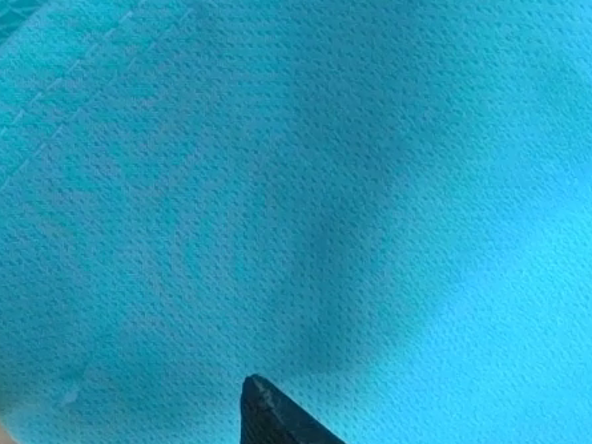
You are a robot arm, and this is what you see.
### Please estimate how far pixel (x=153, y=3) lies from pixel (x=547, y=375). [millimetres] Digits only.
100

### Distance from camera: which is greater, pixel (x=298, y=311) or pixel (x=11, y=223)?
pixel (x=298, y=311)

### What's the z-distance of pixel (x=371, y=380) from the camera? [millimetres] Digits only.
161

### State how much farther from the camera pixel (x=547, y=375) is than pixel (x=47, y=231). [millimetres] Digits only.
37

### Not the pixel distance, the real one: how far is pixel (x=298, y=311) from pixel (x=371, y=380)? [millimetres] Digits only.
20

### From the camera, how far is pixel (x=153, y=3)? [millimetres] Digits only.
127

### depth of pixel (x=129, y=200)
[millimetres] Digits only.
137

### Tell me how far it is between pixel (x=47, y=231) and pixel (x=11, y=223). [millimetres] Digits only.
6

